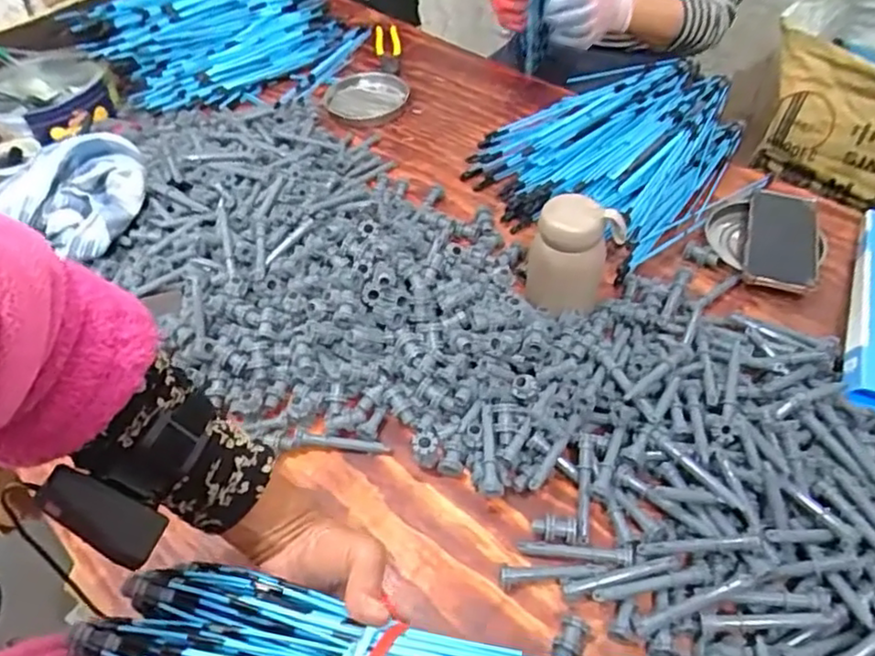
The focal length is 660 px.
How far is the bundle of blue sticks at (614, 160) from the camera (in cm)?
85.5
